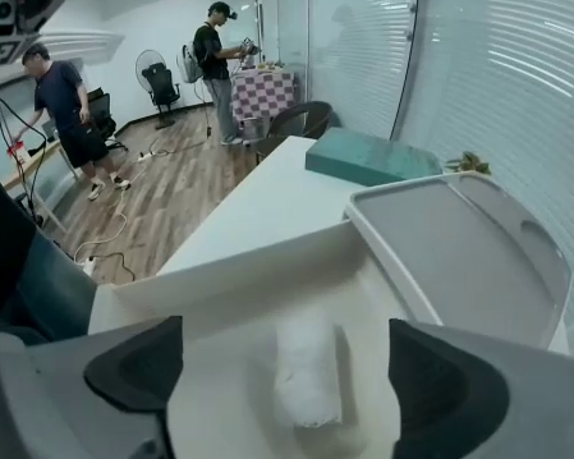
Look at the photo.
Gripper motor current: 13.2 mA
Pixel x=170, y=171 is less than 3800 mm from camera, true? yes
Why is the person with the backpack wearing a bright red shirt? The shirt is actually black, not red.
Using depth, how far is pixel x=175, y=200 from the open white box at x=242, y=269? about 1747 mm
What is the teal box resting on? A white table
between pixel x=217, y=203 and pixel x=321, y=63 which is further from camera pixel x=217, y=203
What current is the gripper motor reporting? 13.2 mA
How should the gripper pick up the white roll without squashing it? Gently, from both sides
